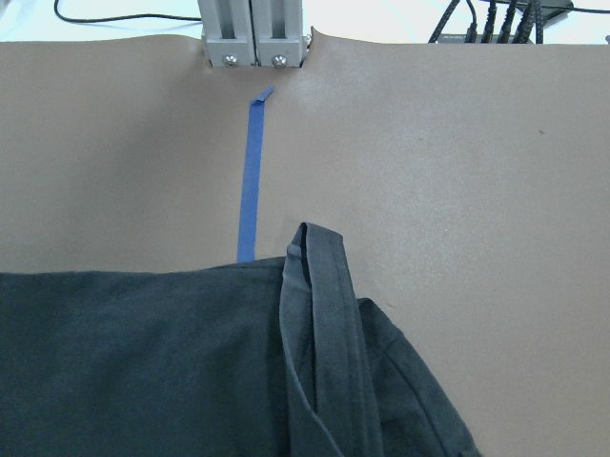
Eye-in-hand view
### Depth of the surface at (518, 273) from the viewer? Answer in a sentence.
From the lens, the surface at (518, 273) is about 0.244 m away.

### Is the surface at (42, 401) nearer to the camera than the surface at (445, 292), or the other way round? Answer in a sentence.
Weighing the surface at (445, 292) against the surface at (42, 401) for camera distance, the nearer is the surface at (42, 401).

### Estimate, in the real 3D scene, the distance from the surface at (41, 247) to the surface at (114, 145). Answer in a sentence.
The direct distance between the surface at (41, 247) and the surface at (114, 145) works out to 0.075 m.

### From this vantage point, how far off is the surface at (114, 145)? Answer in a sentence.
The surface at (114, 145) has a depth from the camera of 0.278 m.

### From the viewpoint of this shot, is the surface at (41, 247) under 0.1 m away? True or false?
False

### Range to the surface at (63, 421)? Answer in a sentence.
The distance between the lens and the surface at (63, 421) is 0.190 m.

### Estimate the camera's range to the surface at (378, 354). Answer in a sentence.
The range from the camera to the surface at (378, 354) is 0.214 m.

